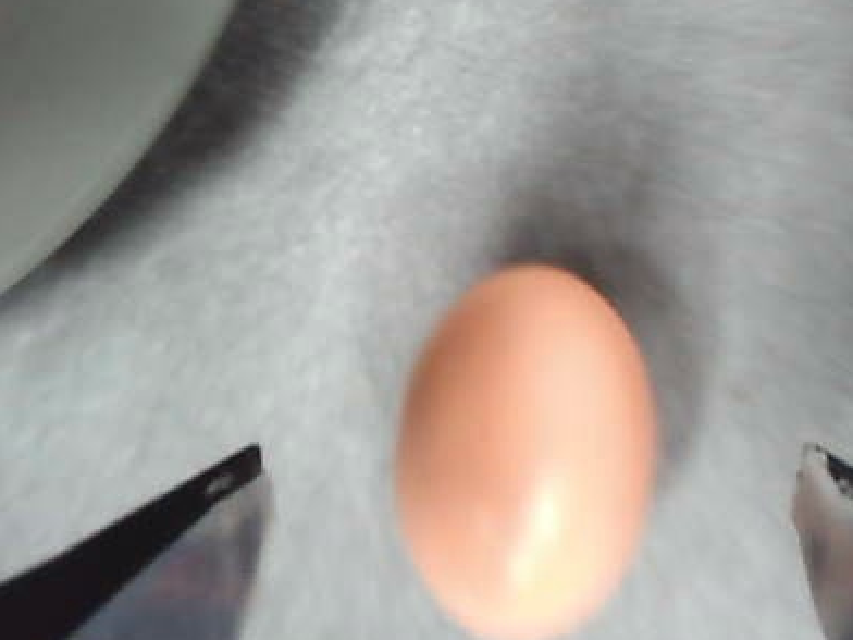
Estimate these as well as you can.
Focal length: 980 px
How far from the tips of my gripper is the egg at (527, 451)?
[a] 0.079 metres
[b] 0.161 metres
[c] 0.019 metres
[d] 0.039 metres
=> [c] 0.019 metres
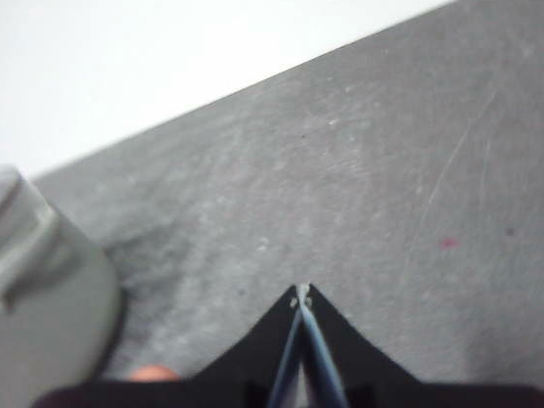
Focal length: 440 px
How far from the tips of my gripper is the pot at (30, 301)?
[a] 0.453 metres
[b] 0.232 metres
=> [b] 0.232 metres
